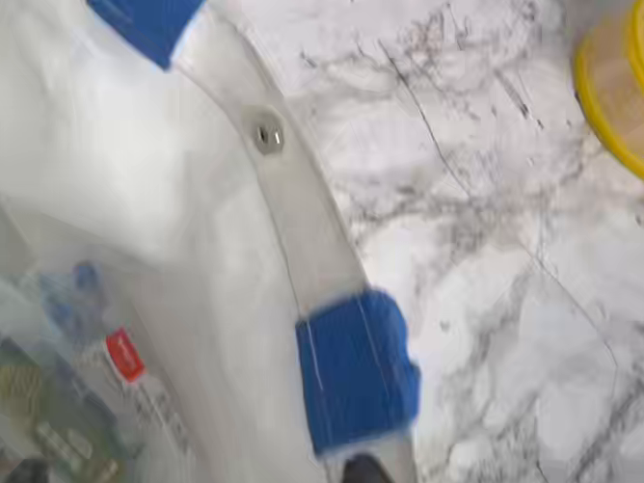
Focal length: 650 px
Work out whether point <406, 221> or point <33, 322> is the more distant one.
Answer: Point <406, 221>
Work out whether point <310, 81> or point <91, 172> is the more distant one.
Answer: Point <310, 81>
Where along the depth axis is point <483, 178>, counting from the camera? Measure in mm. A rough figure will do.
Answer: 531 mm
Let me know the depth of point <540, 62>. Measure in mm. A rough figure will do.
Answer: 596 mm
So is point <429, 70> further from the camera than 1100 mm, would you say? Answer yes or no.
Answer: No
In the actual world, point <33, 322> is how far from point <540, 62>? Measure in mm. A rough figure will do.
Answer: 478 mm
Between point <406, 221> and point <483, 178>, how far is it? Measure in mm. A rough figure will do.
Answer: 81 mm
